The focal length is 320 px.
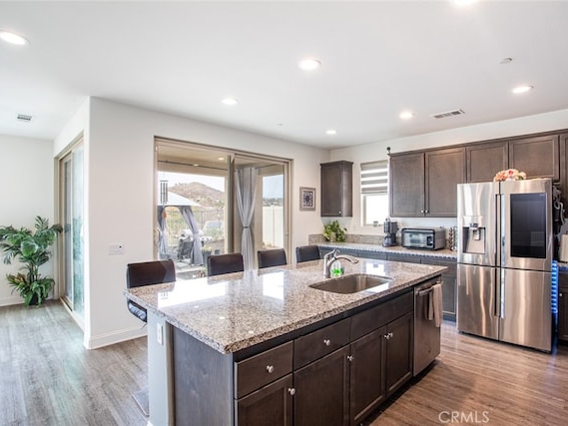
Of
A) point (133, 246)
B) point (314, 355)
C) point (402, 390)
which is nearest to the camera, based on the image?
point (314, 355)

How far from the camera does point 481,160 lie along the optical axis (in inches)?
166

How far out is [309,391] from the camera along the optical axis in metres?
1.74

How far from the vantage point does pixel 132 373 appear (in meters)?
2.95

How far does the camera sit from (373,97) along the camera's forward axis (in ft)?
11.3

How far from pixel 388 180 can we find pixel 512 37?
3230mm

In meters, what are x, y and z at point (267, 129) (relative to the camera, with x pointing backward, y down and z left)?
(-4.80, -1.25, 0.25)

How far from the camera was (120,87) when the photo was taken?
3176 mm

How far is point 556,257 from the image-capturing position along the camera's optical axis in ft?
11.7

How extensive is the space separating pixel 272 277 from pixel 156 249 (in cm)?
195

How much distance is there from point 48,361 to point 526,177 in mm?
5631

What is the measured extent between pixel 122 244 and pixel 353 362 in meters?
2.85

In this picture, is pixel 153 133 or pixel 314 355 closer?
pixel 314 355

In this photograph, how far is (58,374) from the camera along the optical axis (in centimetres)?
297

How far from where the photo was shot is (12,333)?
398cm

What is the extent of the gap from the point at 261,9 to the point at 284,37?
0.34 meters

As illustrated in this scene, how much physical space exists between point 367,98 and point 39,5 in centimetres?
281

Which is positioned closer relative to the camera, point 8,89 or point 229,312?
point 229,312

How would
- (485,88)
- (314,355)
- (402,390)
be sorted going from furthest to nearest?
(485,88)
(402,390)
(314,355)

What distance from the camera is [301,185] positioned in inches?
229

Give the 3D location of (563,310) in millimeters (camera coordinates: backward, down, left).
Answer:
(-3379, 1042, -2979)

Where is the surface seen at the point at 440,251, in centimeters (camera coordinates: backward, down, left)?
(-442, 54, -217)

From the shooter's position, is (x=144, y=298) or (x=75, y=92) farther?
(x=75, y=92)
